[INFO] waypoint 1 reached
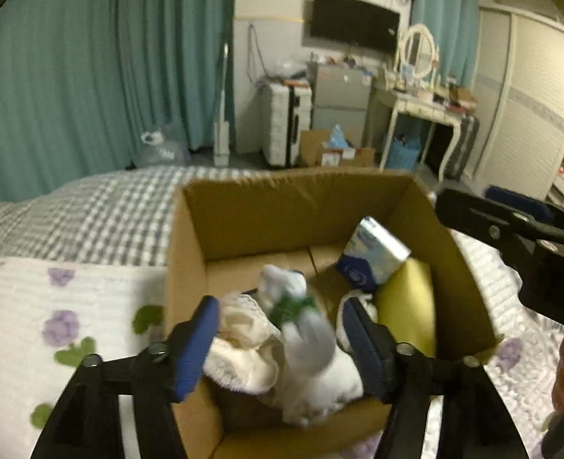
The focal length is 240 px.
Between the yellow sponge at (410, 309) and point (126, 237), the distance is 31.2 cm.
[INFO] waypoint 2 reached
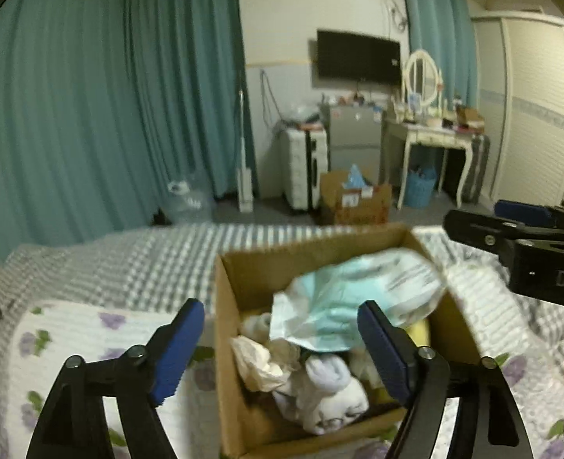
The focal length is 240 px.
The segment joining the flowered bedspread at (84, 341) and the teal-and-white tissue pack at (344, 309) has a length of 30.0 cm.
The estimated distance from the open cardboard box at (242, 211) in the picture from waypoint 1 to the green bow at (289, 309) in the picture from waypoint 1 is 9.0 cm.
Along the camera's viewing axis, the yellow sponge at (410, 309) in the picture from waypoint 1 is 16.6 cm out.
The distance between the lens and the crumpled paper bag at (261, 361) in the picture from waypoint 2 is 17.3 cm.
